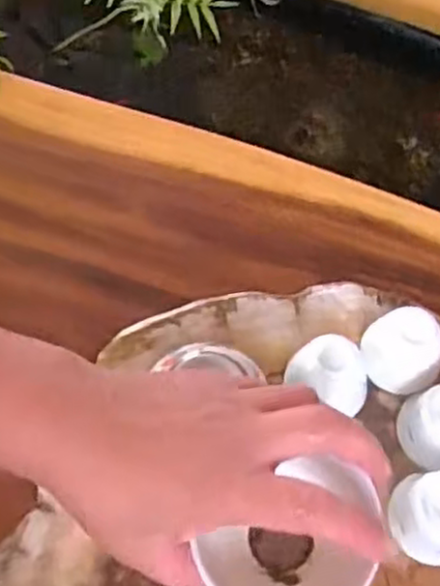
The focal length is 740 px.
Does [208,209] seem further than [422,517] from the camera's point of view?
Yes

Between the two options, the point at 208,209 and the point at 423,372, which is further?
the point at 208,209

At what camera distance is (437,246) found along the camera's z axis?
0.583 metres

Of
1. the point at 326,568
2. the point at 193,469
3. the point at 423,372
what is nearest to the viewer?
the point at 193,469

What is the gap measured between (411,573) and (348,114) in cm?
48.1

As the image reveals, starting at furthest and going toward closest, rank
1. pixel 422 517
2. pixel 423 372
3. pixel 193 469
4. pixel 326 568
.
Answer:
pixel 423 372 → pixel 422 517 → pixel 326 568 → pixel 193 469

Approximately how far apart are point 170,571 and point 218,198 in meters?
0.333

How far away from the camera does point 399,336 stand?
0.451 meters

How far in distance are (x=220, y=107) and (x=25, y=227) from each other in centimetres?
33.1

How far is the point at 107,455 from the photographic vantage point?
0.313 m

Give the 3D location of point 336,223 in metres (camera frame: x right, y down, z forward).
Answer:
(0.095, -0.057, 0.592)

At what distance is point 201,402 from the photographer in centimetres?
33.1

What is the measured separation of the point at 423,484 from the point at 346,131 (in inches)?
17.33

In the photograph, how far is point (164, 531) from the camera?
0.324 m

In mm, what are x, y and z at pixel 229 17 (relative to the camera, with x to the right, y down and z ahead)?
(10, -310, 805)

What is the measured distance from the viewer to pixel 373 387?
19.19 inches

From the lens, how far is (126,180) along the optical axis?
61.4 cm

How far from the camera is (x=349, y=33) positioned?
794 mm

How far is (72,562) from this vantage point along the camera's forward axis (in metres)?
0.440

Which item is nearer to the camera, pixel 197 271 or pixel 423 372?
pixel 423 372

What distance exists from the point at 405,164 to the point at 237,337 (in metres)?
0.364

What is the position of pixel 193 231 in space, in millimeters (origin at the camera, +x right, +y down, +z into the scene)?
(-21, -50, 595)

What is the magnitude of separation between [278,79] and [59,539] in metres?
0.566
